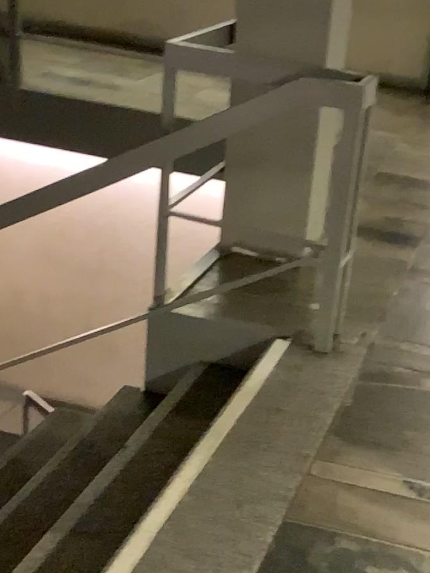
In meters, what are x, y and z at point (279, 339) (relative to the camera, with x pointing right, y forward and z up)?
(0.22, 3.55, -0.18)

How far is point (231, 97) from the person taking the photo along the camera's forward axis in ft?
11.5

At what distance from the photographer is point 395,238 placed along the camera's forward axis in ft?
15.6

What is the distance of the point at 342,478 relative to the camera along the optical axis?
272 centimetres

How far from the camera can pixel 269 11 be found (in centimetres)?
400

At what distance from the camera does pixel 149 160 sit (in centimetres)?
358

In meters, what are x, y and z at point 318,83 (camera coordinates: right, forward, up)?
(0.34, 3.37, 0.65)

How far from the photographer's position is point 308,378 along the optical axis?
10.8 ft

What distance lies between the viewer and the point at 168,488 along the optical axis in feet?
8.79

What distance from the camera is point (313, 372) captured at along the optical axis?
10.9 ft

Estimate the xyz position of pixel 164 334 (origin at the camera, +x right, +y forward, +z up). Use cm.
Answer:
(-19, 382, -18)

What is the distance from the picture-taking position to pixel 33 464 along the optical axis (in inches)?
139
